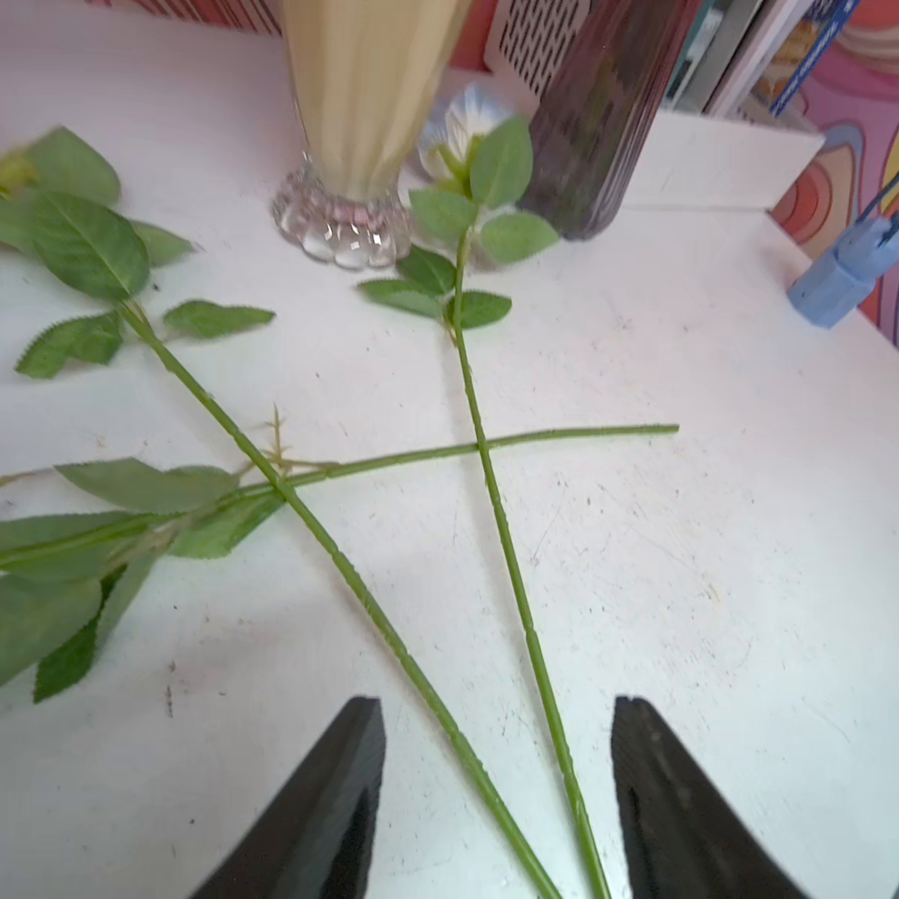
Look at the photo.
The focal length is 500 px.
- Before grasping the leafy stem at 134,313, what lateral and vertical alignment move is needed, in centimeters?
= left: 17.6, up: 3.0
